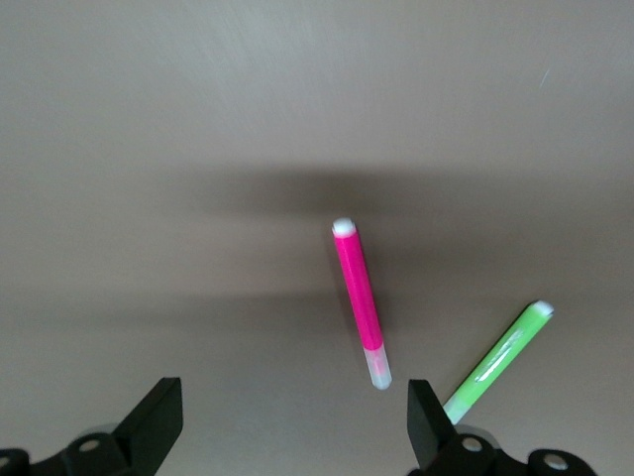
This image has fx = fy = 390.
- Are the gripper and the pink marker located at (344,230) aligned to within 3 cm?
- No
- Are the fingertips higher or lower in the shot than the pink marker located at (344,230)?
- Lower
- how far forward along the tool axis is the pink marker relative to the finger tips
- 10.2 cm
